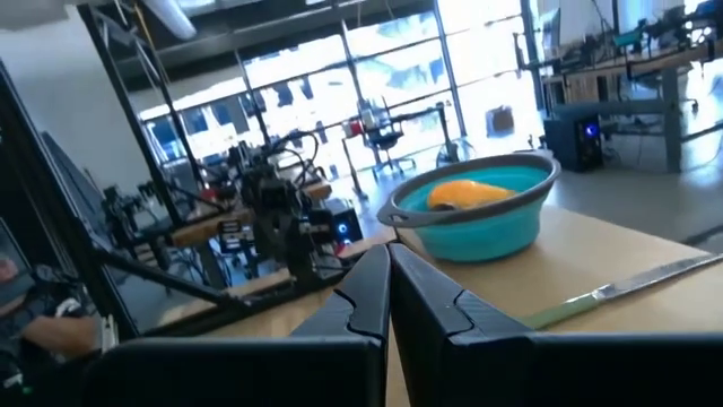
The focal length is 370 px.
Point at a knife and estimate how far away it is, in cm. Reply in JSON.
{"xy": [611, 292], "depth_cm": 30.4}
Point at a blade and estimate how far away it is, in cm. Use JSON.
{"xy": [679, 267], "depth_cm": 30.9}
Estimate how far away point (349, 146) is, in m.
4.916
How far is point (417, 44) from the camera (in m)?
4.779
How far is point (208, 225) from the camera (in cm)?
172.2
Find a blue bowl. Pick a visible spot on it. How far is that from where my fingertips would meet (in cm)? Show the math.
Where the fingertips would meet: at (395, 265), depth: about 10.9 cm
Blue bowl: at (480, 233), depth: about 36.7 cm
Ahead = object depth - fingertip depth = 36.7 - 10.9 = 25.8 cm
Right of the fingertips: about 11.0 cm
Down from the fingertips: about 1.2 cm
Distance = sqrt(ahead^2 + right^2 + down^2) = sqrt(25.8^2 + 11.0^2 + 1.2^2) = 28.1 cm
